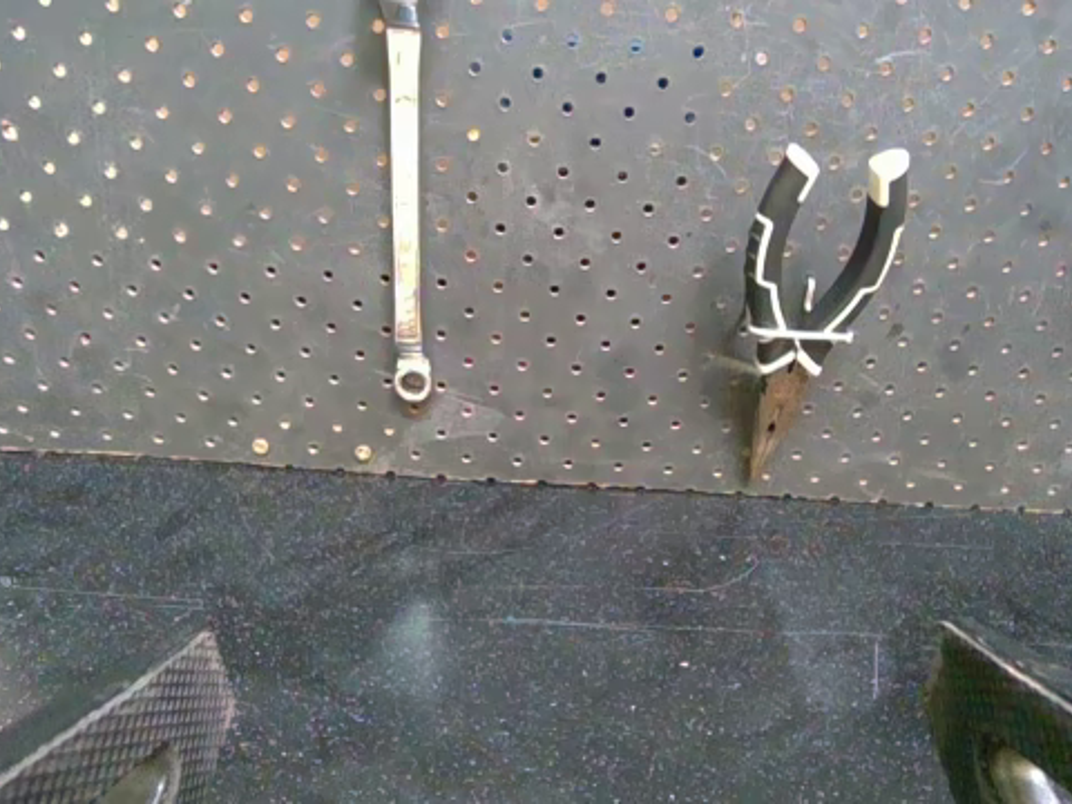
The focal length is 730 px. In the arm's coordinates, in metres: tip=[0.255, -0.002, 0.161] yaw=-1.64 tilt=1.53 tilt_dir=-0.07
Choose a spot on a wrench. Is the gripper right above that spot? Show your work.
Wrench: at (407, 202)
Going straight down, the gripper lands: below the picture
Error right in the picture: about -0.082 m
Error up in the picture: about 0.243 m
Picture right, in the arm's axes = (cos(yaw), sin(yaw)) = (cos(-1.64), sin(-1.64)) = (-0.069, -0.998)
Picture up, in the arm's axes = (-sin(yaw), cos(yaw)) = (0.998, -0.069)
Move = error right * picture right + error up * picture up = -0.082 * (-0.069, -0.998) + 0.243 * (0.998, -0.069) = (0.248, 0.065) m
New position = tip + move = (0.255, -0.002) + (0.248, 0.065) = (0.503, 0.063) m
Distance to move = sqrt(0.248^2 + 0.065^2) = 0.256 m
Lined up (within 0.02 m)? 0.256 >= 0.02, so no
